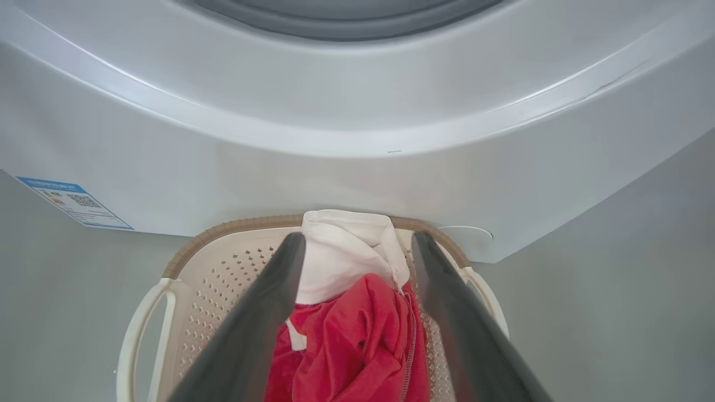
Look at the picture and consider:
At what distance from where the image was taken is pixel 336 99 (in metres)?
0.187

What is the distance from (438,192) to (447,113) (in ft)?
0.265

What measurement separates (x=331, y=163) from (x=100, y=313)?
353mm

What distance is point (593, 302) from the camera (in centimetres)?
41.1

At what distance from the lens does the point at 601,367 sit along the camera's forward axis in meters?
0.359

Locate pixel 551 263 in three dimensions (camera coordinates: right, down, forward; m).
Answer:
(0.320, 0.115, 0.438)

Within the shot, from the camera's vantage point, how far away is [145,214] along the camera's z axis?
0.309 metres

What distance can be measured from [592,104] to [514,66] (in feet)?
0.177

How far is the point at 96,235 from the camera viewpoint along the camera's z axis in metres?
0.362

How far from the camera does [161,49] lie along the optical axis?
0.516 ft

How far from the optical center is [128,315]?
320mm

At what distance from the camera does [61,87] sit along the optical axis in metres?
0.160

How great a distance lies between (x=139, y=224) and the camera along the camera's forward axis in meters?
0.334

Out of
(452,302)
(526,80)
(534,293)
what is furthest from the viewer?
(534,293)

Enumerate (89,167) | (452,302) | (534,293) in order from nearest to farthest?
(452,302), (89,167), (534,293)

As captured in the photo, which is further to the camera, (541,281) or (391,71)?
(541,281)

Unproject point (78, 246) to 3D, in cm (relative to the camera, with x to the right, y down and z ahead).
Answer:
(-37.8, 7.1, 35.1)

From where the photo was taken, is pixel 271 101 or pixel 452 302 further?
pixel 271 101

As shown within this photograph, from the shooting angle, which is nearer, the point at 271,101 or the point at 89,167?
the point at 271,101

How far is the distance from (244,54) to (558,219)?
0.330m

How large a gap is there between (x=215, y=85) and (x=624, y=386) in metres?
0.601

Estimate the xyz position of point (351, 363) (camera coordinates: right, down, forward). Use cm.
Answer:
(-0.4, 15.2, 24.2)
